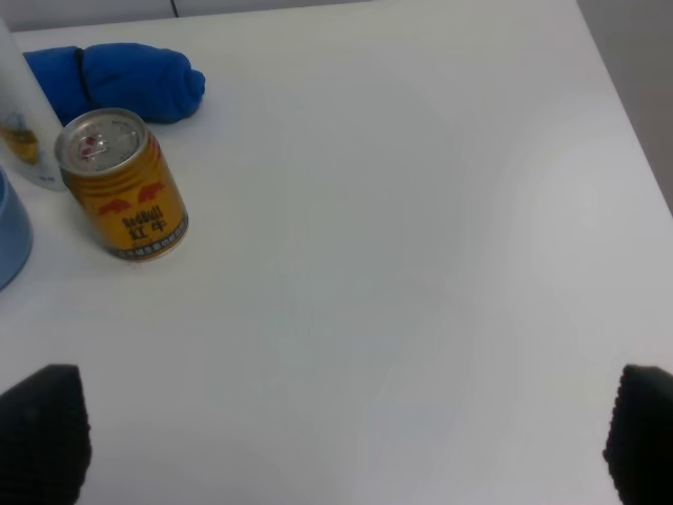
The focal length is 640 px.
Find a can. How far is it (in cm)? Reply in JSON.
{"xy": [123, 184], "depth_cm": 41.3}
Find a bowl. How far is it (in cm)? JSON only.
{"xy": [11, 237], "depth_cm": 45.1}
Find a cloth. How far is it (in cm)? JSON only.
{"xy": [121, 78], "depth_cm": 51.5}
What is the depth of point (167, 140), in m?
0.55
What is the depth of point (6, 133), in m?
0.47
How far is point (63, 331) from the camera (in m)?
0.44
